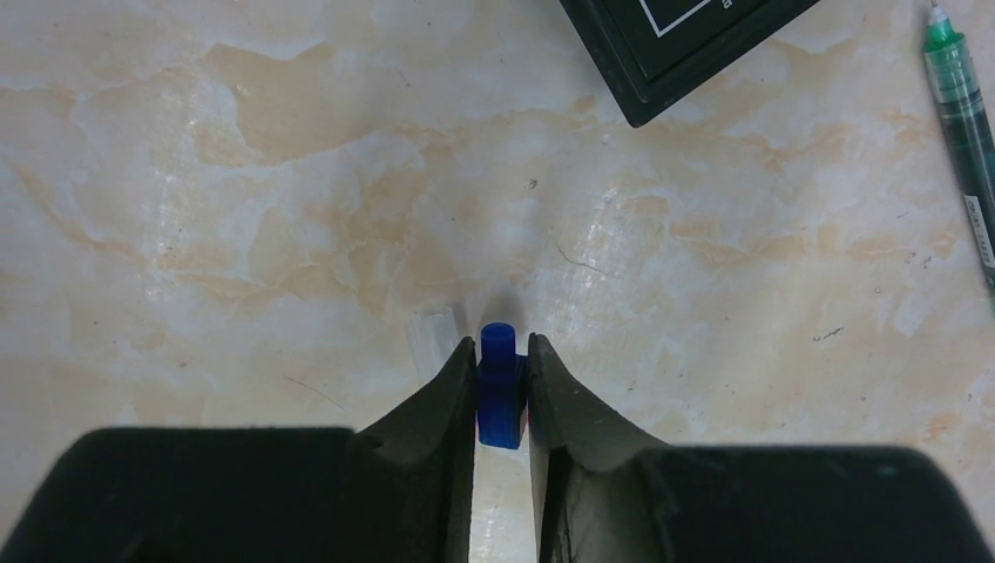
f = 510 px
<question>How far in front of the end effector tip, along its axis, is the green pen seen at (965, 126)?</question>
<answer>Approximately 5.4 centimetres.</answer>
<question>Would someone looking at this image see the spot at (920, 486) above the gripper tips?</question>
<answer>No.</answer>
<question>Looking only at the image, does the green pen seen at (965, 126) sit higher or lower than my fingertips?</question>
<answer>Higher.</answer>
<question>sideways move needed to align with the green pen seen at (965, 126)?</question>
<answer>Right: 14.1 centimetres.</answer>
